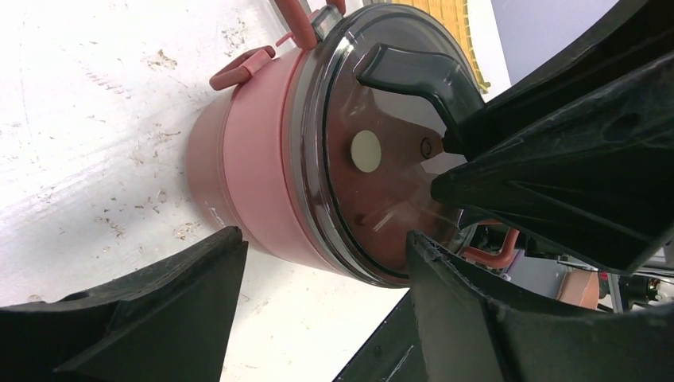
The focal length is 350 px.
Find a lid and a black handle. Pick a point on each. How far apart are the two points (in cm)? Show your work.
Lid: at (368, 157), depth ≈ 15.4 cm
Black handle: at (424, 75), depth ≈ 13.4 cm
Gap across the image ≈ 3.6 cm
Depth gap = 15.4 - 13.4 = 2.0 cm
Distance = √(gap across the image² + depth gap²) = √(3.6² + 2.0²) = 4.1 cm
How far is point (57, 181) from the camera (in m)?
0.225
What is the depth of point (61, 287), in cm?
22.6
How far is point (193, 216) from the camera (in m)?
0.280
